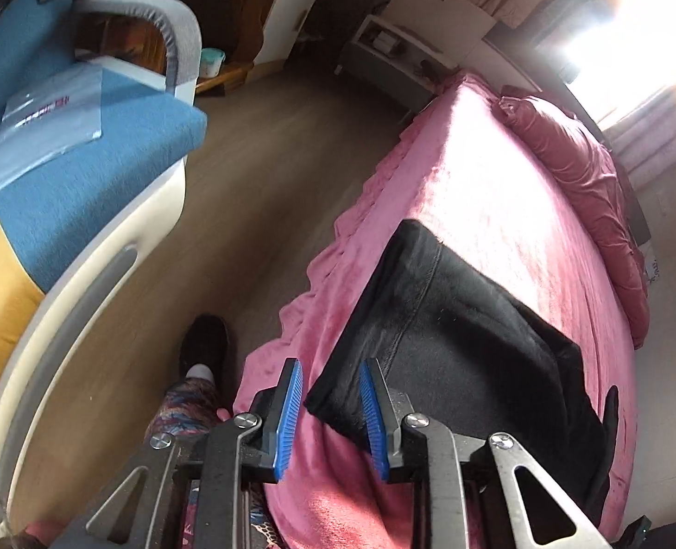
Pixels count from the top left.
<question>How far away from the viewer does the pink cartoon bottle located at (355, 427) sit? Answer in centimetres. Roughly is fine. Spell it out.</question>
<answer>Not in this picture</answer>
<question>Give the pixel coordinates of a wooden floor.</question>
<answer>(263, 184)</answer>
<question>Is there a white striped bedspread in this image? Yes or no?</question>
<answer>No</answer>
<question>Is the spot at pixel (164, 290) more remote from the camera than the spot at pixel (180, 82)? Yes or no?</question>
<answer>Yes</answer>
